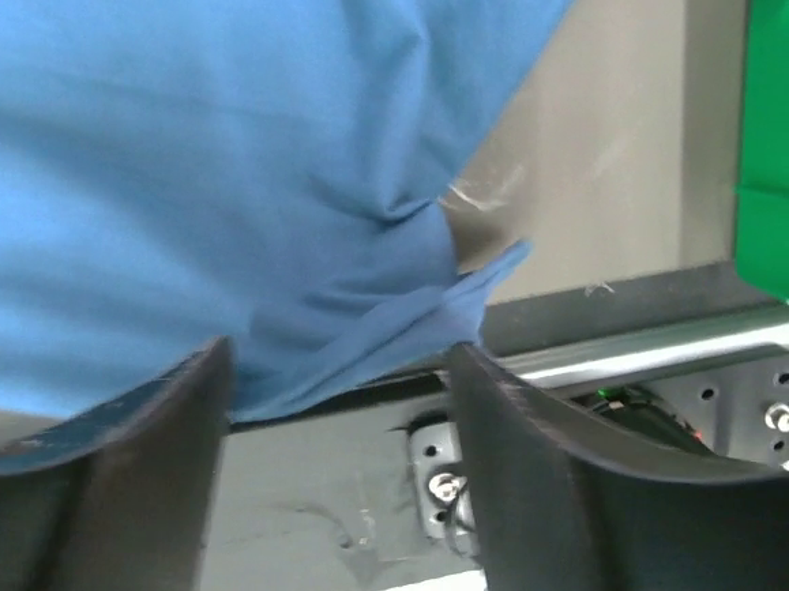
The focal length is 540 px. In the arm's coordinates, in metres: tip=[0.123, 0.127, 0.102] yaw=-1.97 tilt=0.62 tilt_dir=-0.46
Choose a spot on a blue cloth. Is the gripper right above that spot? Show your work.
Blue cloth: at (184, 143)
Going straight down, the gripper lands at: (333, 271)
Offset right in the picture ~ -0.061 m
Offset up in the picture ~ 0.054 m
Picture right, in the arm's axes = (cos(yaw), sin(yaw)) = (cos(-1.97), sin(-1.97)) = (-0.389, -0.921)
Picture up, in the arm's axes = (-sin(yaw), cos(yaw)) = (0.921, -0.389)
Move = offset right * picture right + offset up * picture up = -0.061 * (-0.389, -0.921) + 0.054 * (0.921, -0.389) = (0.073, 0.035) m
New position = tip + move = (0.123, 0.127) + (0.073, 0.035) = (0.196, 0.162) m
Length of the move = sqrt(0.073**2 + 0.035**2) = 0.081 m
Lined up (within 0.02 m)? 0.081 >= 0.02, so no
